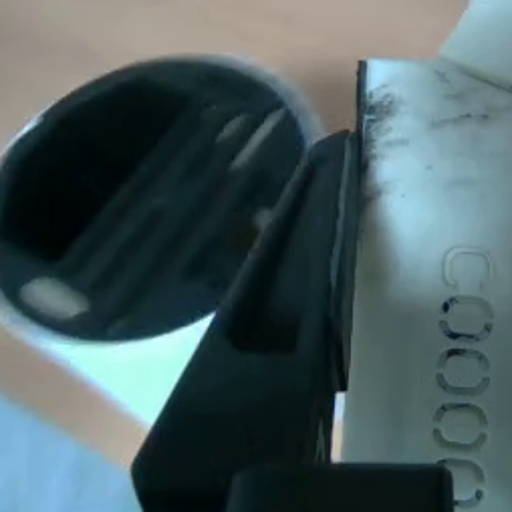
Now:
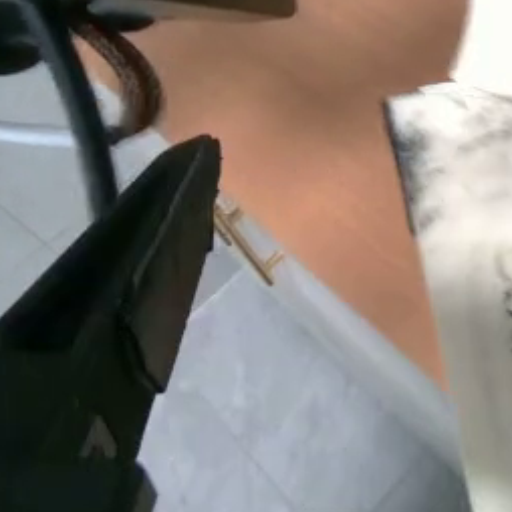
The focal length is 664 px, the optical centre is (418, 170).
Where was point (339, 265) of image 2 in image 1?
out of view
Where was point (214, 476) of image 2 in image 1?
out of view
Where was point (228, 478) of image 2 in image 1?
out of view
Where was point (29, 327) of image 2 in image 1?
on the gripper
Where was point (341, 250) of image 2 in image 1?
out of view
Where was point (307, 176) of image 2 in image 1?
out of view
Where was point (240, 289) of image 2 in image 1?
out of view
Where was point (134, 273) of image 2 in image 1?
on the gripper
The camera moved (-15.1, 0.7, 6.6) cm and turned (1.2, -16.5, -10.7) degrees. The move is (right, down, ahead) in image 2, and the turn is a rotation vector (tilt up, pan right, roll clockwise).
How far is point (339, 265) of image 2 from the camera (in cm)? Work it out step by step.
In image 1: out of view, so can't triangulate
Estimated depth ~ 45.9 cm
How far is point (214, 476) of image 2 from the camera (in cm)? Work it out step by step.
In image 1: out of view, so can't triangulate
Estimated depth ~ 123.2 cm
